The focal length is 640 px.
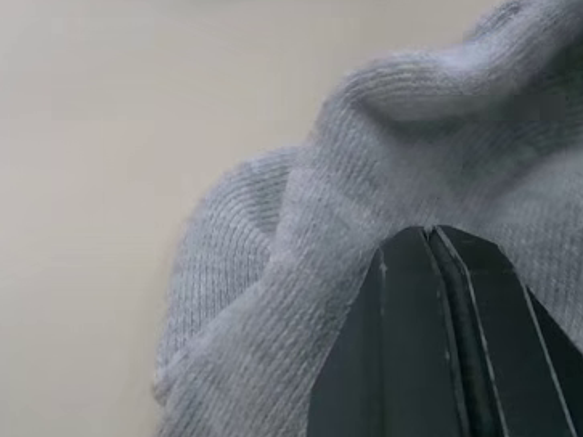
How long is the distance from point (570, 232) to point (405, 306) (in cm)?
3.9

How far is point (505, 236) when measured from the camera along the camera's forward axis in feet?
0.324

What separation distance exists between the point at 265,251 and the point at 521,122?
0.050 m

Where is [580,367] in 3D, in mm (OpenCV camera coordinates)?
(30, 15, 62)

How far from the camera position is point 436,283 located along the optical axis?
7.2 centimetres

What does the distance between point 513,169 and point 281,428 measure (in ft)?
0.193

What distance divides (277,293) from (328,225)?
13 mm

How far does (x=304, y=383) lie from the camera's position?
85 millimetres

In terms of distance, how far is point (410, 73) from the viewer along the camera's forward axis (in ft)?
0.321

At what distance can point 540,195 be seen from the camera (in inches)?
3.97

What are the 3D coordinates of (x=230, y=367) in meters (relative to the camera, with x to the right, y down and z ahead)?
(-0.008, 0.020, 0.088)

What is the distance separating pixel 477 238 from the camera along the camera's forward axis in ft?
0.257

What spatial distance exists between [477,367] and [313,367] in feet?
0.091

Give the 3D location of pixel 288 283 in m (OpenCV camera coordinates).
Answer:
(0.000, 0.009, 0.090)

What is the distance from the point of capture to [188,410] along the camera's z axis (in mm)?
89

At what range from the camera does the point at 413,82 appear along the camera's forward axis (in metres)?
0.098

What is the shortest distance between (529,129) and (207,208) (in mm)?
60

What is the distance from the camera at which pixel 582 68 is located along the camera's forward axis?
10.2 centimetres
